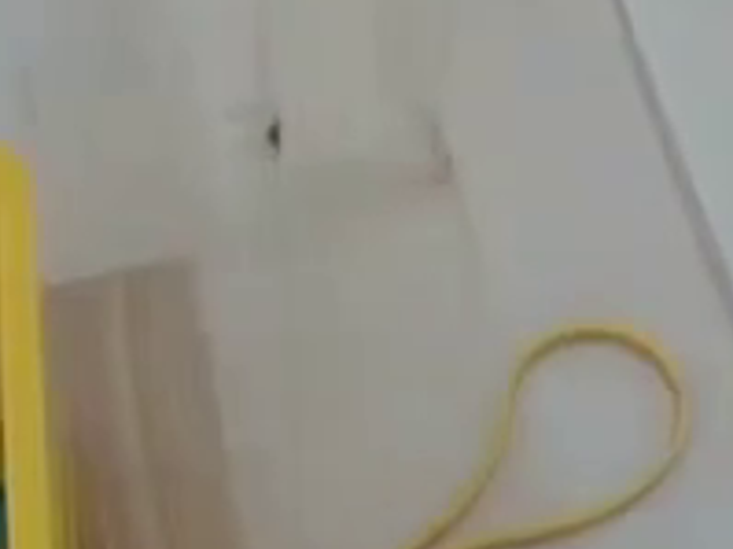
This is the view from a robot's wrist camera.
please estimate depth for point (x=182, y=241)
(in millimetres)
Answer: Estimated at 234 mm.
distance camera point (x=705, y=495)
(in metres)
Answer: 0.192 m, roughly.
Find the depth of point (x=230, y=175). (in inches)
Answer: 9.5 in, roughly.
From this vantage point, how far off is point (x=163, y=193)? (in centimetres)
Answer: Estimated at 24.1 cm.
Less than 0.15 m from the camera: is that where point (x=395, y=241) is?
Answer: No
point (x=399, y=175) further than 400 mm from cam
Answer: No
